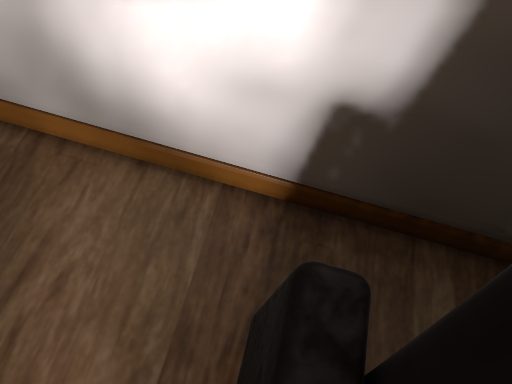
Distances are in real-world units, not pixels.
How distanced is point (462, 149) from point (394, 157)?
13.9cm

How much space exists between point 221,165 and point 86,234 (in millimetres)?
418

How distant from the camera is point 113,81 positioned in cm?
85.1

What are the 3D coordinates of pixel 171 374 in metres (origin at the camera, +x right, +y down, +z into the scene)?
(-0.204, 0.440, 0.870)

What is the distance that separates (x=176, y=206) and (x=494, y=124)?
2.647 ft

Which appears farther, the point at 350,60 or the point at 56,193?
the point at 56,193

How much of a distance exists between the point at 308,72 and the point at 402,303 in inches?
28.24

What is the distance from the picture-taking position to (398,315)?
101.2cm

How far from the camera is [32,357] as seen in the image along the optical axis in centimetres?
84.6

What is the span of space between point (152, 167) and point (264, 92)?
1.659ft

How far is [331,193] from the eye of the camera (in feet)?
3.428

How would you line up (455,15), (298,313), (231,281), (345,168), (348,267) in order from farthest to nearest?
(348,267) > (231,281) > (345,168) > (455,15) > (298,313)

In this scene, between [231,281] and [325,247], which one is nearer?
[231,281]

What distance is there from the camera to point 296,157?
3.082ft

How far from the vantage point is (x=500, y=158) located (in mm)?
767

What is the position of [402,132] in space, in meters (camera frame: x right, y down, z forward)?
(0.312, -0.127, 0.769)

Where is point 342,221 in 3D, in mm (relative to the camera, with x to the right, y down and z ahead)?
(269, 92, 1122)

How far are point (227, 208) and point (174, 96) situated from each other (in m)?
0.380

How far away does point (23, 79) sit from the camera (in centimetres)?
92.9

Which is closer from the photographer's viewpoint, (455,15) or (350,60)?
(455,15)

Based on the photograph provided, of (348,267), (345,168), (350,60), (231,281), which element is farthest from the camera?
(348,267)

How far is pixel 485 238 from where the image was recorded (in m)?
1.049

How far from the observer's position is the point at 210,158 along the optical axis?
41.03 inches
